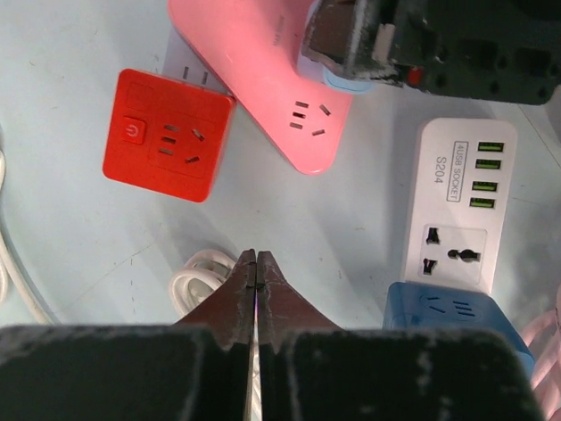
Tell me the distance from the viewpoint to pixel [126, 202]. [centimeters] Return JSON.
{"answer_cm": 31.4}
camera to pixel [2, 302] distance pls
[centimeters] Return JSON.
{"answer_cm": 34.8}
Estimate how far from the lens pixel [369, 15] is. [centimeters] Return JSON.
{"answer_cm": 11.1}
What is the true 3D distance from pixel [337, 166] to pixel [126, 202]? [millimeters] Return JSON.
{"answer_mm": 176}
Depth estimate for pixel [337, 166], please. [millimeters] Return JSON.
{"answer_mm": 267}
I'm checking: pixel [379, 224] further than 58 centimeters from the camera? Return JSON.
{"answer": false}
